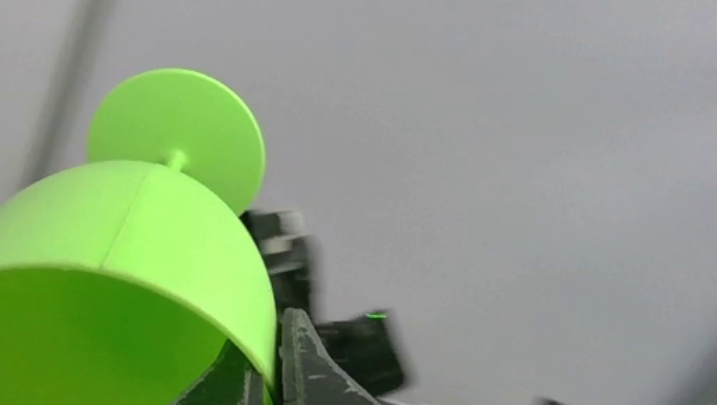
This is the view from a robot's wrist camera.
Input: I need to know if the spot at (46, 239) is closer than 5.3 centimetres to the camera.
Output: no
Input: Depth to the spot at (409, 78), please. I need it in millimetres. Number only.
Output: 829
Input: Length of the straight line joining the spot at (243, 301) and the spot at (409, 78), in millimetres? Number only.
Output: 742
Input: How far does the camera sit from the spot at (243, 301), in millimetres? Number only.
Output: 115
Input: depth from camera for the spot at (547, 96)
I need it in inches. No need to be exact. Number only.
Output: 31
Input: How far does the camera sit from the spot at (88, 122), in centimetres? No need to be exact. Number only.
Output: 97
